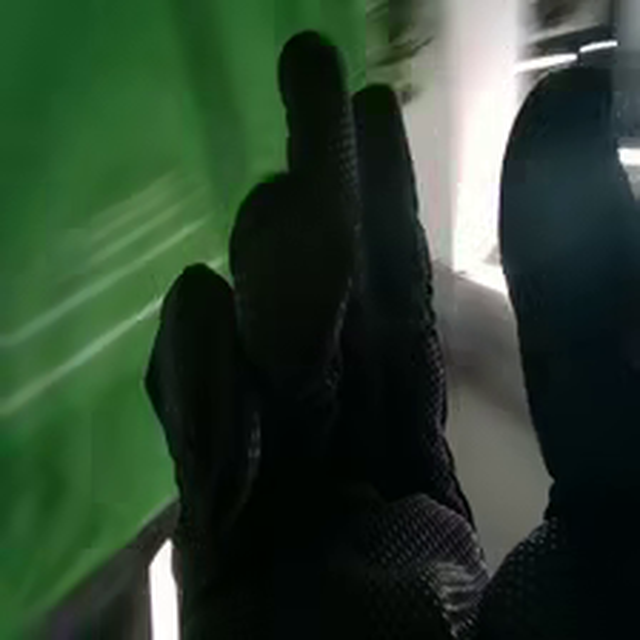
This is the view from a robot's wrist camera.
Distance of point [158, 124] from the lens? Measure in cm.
Somewhere near 107.3 cm.
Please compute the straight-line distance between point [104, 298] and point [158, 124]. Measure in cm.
Approximately 37.2 cm.
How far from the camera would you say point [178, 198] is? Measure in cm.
It's 113.7 cm away.
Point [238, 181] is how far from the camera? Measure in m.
Roughly 1.228 m.
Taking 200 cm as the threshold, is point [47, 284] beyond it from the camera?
no
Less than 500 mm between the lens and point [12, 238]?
no
